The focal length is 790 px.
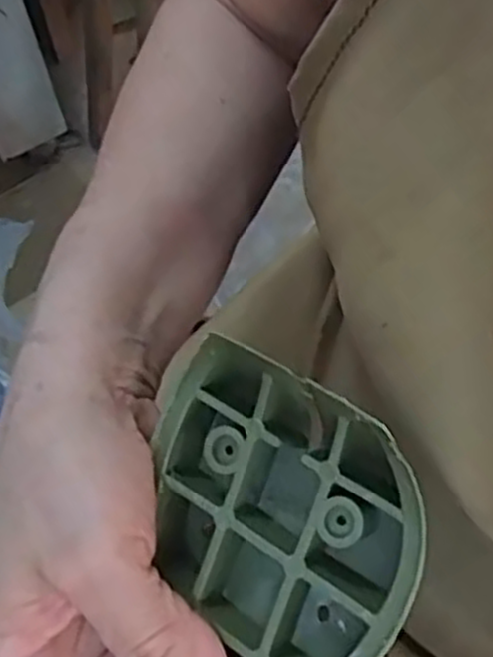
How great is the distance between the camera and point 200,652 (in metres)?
0.212

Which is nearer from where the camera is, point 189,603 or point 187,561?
point 189,603

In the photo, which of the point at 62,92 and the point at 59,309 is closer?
the point at 59,309

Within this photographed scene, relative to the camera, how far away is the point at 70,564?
0.198 meters

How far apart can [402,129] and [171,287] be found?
0.105 meters

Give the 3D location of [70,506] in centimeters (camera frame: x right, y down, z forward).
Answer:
(-4.5, 4.5, 20.4)

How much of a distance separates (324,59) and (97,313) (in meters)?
0.107

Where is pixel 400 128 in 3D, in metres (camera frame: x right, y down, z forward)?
(0.042, -0.055, 0.214)

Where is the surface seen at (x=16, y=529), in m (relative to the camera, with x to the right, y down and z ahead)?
(-0.060, 0.052, 0.209)

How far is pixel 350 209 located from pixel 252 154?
0.102m

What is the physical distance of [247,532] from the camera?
22.4 centimetres

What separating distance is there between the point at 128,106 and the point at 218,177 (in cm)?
4.9

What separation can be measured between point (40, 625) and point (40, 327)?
0.276 ft

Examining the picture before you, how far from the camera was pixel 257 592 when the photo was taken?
0.236m

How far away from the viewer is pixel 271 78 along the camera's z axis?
13.07 inches

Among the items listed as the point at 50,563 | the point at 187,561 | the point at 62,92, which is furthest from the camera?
the point at 62,92

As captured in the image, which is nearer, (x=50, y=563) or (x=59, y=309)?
(x=50, y=563)

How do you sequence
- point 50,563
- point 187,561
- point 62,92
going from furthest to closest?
point 62,92
point 187,561
point 50,563

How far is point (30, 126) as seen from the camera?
1.207 metres

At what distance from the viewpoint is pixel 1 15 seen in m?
1.028

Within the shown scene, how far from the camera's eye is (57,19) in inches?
53.56

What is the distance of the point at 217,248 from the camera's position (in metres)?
0.308

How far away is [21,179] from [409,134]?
1.136 meters
